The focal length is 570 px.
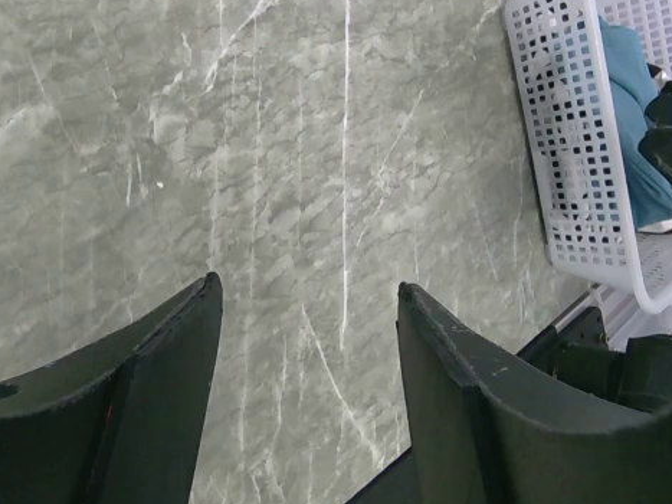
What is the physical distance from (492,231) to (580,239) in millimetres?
88

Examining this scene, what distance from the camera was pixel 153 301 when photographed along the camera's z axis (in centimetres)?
32.2

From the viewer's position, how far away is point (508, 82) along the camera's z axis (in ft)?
1.805

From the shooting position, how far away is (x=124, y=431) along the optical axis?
83 millimetres

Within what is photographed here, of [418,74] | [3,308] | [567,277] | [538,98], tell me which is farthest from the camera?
[567,277]

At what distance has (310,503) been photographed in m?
0.392

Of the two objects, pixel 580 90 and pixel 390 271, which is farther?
pixel 580 90

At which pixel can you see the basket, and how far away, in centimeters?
(563, 193), 53.7 centimeters

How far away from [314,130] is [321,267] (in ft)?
0.318

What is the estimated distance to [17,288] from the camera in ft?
0.913

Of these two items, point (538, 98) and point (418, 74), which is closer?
point (418, 74)

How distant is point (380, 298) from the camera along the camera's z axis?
1.431ft

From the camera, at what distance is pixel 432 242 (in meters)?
0.475

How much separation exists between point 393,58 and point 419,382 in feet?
1.239

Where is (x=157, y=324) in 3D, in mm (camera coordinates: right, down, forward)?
(-34, 14, 108)

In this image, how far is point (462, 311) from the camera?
49.9cm

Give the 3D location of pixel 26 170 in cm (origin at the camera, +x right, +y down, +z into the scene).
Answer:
(-15.7, -4.1, 28.0)

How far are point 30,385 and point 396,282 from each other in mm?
380
